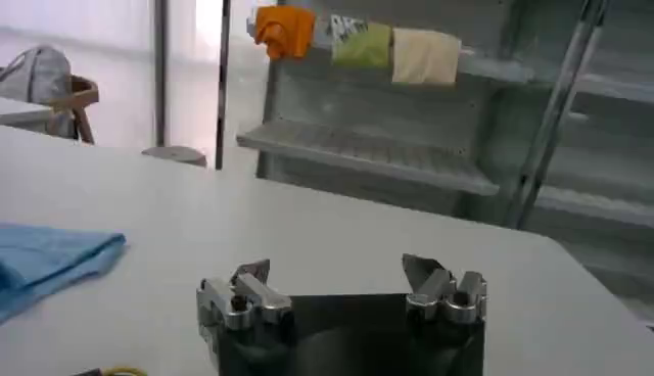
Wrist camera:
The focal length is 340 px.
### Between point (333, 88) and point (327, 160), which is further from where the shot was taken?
point (333, 88)

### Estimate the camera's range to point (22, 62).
1.48 m

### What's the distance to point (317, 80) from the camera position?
1.44 m

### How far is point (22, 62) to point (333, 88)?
1.38 m

